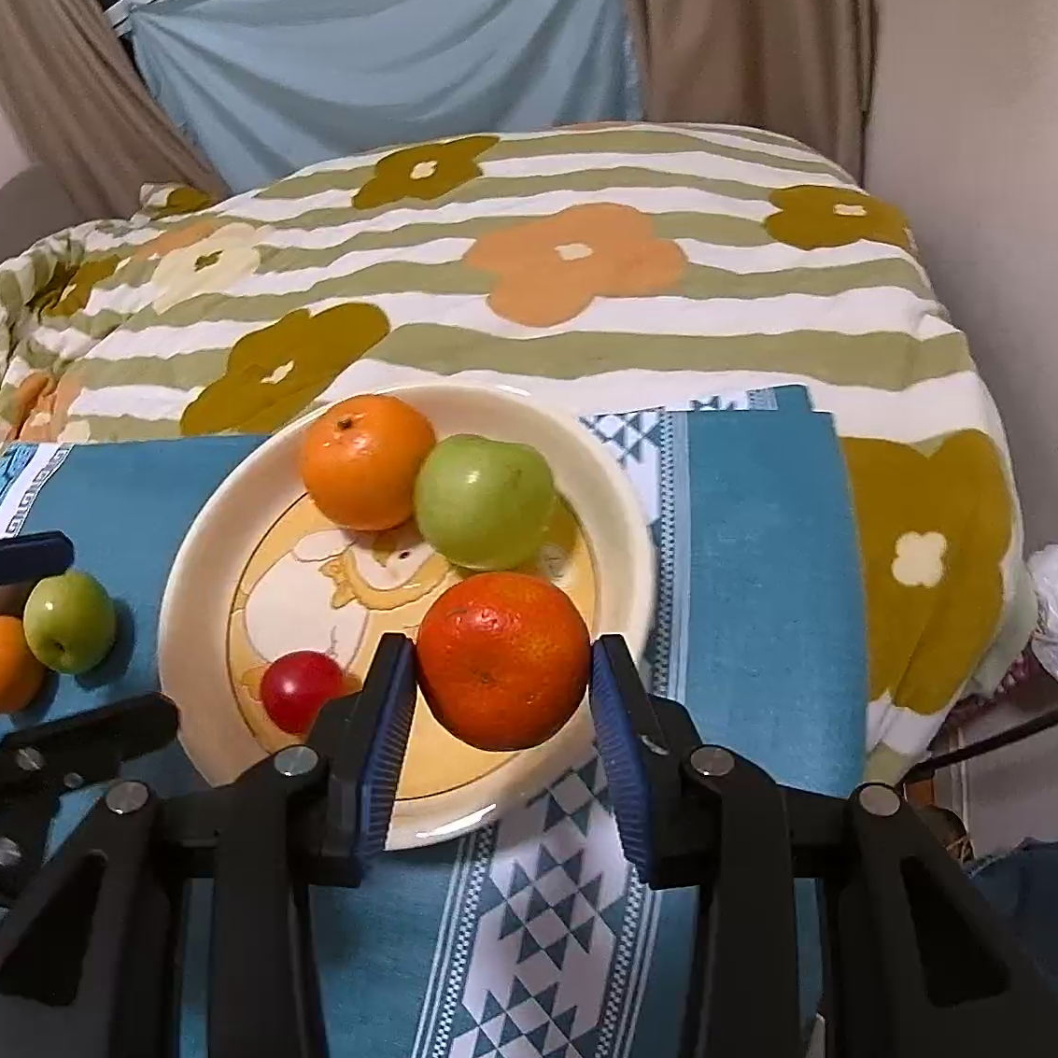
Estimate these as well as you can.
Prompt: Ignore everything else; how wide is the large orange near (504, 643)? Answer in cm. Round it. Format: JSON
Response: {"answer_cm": 3}

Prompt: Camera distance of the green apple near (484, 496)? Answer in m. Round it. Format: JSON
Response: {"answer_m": 0.20}

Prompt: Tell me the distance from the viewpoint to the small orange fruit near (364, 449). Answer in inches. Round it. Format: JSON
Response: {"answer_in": 9}

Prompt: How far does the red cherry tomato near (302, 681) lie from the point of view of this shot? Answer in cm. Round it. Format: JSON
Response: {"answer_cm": 19}

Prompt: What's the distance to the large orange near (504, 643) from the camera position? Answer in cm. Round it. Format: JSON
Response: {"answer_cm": 11}

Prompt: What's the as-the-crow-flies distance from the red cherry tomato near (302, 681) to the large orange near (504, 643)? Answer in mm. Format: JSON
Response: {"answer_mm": 113}

